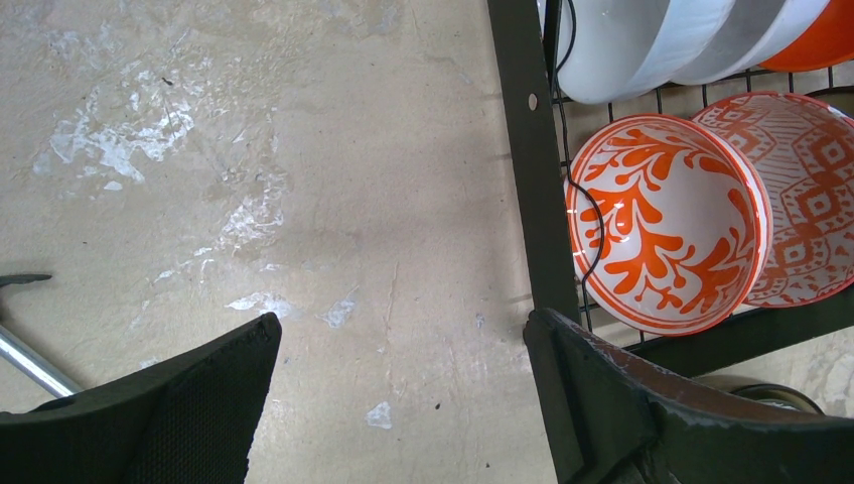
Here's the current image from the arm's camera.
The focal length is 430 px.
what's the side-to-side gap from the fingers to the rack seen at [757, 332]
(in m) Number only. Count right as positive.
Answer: 0.207
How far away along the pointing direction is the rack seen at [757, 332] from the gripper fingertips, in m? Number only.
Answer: 0.056
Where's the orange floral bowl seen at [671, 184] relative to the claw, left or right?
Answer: right
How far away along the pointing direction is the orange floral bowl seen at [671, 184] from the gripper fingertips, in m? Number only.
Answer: 0.113
